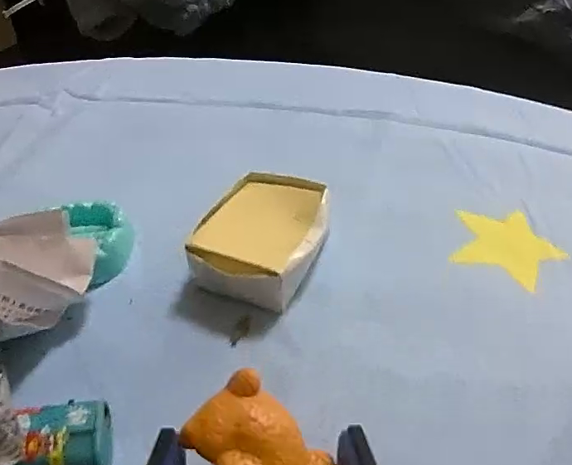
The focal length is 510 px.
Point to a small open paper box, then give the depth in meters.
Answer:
(262, 238), 0.173 meters

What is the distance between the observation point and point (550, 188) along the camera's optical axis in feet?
0.73

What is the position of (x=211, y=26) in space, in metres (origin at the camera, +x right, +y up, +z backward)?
(-0.116, 0.339, -0.778)

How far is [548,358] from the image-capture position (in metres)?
0.15

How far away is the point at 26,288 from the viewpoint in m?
0.15

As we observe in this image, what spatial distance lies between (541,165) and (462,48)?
0.39m

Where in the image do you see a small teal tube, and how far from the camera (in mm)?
[66, 438], 127 mm

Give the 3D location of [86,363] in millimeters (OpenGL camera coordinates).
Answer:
(-68, -43, -159)

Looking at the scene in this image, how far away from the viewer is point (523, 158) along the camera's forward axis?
24.3 centimetres

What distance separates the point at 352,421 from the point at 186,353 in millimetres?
58

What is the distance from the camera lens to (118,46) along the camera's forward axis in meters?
0.73

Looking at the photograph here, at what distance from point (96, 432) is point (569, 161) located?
0.25m

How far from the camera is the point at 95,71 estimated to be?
0.35 metres

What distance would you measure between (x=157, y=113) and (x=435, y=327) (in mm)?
205

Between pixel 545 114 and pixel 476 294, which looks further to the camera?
pixel 545 114

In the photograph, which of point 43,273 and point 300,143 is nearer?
point 43,273

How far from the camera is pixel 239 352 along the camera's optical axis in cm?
16.1

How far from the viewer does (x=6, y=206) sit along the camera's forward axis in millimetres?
233

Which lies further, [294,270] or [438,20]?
[438,20]
